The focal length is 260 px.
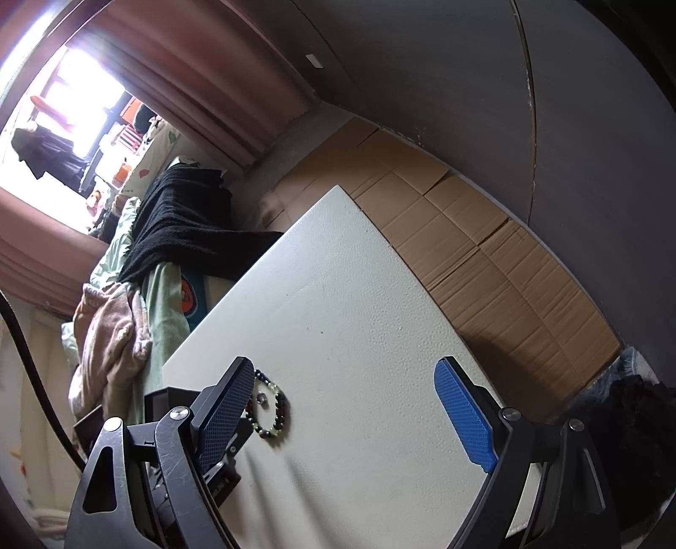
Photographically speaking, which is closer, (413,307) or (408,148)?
(413,307)

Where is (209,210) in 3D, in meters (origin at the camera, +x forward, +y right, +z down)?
(0.936, -0.543, -0.326)

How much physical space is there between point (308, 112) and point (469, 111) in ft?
3.90

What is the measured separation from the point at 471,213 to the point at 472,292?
0.23m

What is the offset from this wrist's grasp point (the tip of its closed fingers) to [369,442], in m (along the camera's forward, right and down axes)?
(0.040, 0.019, 0.076)

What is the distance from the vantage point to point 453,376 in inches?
3.64

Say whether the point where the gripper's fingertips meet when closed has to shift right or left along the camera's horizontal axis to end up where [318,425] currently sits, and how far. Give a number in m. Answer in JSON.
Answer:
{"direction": "left", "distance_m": 0.020}

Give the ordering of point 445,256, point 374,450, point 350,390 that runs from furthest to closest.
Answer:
point 445,256, point 350,390, point 374,450

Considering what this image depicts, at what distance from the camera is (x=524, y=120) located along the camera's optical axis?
11.29 inches

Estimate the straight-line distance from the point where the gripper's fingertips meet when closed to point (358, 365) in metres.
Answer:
0.07

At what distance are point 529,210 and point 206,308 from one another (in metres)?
0.88

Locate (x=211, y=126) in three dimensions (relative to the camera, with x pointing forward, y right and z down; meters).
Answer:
(1.053, -0.691, -0.873)

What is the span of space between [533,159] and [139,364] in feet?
2.97

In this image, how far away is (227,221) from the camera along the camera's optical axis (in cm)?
102.3

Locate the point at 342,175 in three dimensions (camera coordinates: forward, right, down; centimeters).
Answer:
(95.6, 0.3, -45.0)

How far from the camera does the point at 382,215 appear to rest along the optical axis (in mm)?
789

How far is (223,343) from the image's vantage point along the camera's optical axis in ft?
0.98

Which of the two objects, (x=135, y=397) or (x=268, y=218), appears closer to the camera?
(x=135, y=397)

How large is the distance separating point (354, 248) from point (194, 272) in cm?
63.6

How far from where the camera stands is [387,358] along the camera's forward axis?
0.18 metres

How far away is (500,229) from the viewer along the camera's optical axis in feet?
1.88

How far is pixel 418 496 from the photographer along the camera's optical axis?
0.13m

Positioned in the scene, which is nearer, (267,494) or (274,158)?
(267,494)

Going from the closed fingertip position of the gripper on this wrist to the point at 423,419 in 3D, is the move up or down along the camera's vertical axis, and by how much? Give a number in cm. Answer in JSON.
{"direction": "down", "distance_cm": 5.1}

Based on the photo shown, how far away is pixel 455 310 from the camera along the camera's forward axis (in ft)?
1.90

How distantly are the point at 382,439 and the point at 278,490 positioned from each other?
12.6cm

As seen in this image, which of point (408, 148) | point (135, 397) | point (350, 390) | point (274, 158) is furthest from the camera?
point (274, 158)
